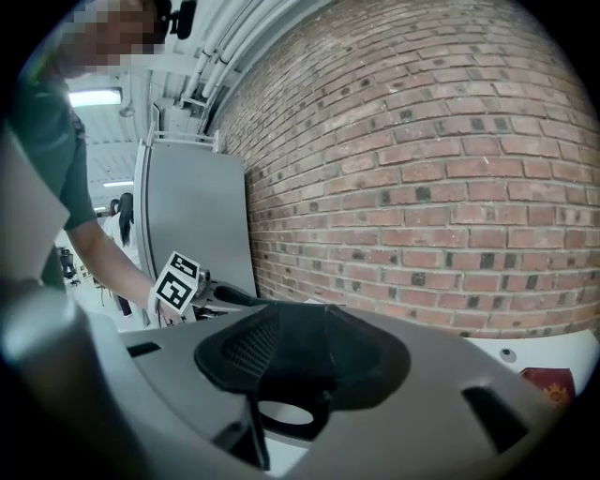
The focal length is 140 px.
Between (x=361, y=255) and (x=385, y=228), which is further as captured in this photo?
(x=361, y=255)

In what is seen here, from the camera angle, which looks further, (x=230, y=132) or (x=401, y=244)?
(x=230, y=132)

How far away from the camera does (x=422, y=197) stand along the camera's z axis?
0.301 m

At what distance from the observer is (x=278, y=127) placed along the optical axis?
2.009 feet

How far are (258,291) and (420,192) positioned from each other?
1.041 m

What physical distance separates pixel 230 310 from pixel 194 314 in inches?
2.55

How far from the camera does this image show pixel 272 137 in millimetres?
653

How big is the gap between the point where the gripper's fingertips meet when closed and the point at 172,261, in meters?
0.234

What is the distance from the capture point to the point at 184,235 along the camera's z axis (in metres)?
0.530

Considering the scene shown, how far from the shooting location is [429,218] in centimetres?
29.5

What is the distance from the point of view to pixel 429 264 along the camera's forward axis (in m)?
0.304

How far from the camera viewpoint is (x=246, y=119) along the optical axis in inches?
32.41

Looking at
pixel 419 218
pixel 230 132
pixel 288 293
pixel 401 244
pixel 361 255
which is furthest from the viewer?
pixel 230 132

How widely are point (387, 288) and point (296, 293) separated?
0.432 m

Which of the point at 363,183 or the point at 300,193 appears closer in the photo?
the point at 363,183

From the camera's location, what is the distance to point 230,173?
686 millimetres

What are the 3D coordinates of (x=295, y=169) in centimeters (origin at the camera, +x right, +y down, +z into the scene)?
(-3.0, -28.9, 57.9)

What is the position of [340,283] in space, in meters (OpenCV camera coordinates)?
(0.143, 0.180, 0.503)

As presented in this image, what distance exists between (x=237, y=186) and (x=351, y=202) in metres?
0.617

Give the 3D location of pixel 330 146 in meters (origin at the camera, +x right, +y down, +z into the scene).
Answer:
(0.101, -0.322, 0.457)

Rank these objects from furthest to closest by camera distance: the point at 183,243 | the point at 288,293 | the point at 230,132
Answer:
1. the point at 230,132
2. the point at 288,293
3. the point at 183,243

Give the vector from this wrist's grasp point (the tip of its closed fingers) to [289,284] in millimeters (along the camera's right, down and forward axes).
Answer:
(-62, 201, 600)

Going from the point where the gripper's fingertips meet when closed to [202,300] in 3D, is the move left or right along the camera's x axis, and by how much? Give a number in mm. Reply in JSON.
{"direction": "left", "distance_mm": 171}

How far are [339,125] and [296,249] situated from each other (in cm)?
52.9

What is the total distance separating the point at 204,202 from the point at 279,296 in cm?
64.6

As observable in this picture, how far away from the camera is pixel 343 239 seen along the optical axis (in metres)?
0.477

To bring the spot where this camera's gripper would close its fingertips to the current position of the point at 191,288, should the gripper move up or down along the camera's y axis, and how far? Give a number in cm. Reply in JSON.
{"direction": "down", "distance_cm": 3.2}
